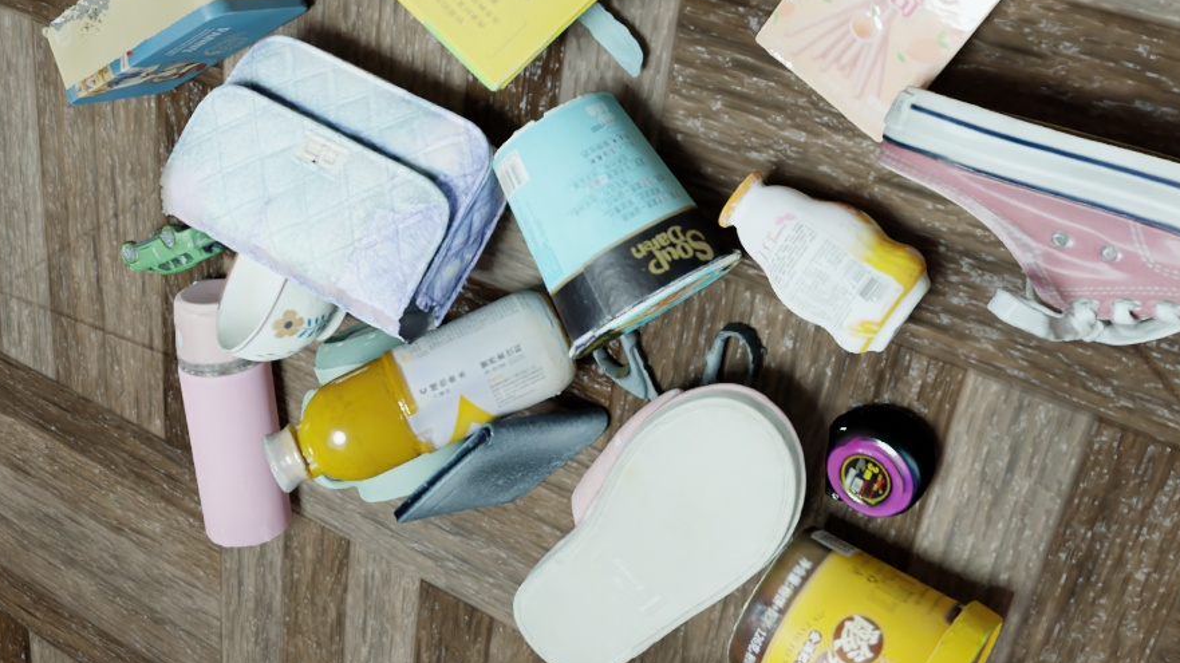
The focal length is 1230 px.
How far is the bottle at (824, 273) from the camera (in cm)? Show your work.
Edges: (732, 193), (906, 320)
Actual size ≈ 11.2 cm
Size in pixels = sqrt((906 - 732)^2 + (320 - 193)^2) = 215 px
Depth = focal length * actual size / size in pixels = 1230 * 11.2 / 215 = 64.1 cm
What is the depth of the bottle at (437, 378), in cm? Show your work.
Edges: (270, 468), (562, 330)
Actual size ≈ 19.5 cm
Size in pixels = sqrt((562 - 270)^2 + (468 - 330)^2) = 323 px
Depth = focal length * actual size / size in pixels = 1230 * 19.5 / 323 = 74.3 cm
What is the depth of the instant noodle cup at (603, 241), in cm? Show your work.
Edges: (547, 111), (664, 313)
Actual size ≈ 12.9 cm
Size in pixels = sqrt((664 - 547)^2 + (313 - 111)^2) = 233 px
Depth = focal length * actual size / size in pixels = 1230 * 12.9 / 233 = 68.1 cm
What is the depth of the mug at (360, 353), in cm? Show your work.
Edges: (378, 329), (378, 502)
Actual size ≈ 11.4 cm
Size in pixels = 502 - 329 = 173 px
Depth = focal length * actual size / size in pixels = 1230 * 11.4 / 173 = 81.1 cm
